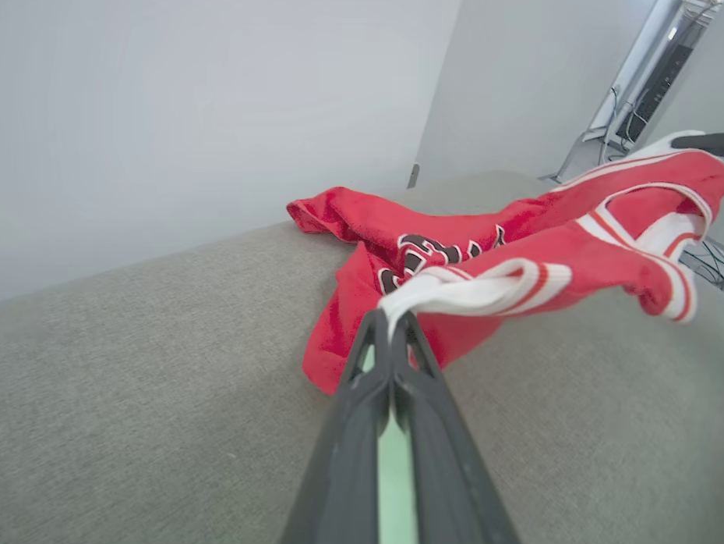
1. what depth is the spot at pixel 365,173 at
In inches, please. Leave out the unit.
24.0
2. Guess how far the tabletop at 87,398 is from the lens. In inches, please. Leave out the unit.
9.9
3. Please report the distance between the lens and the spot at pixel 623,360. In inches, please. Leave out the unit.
14.3
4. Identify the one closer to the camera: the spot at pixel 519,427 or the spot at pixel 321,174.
spot at pixel 519,427
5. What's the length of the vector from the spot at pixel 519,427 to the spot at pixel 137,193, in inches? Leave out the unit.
16.7
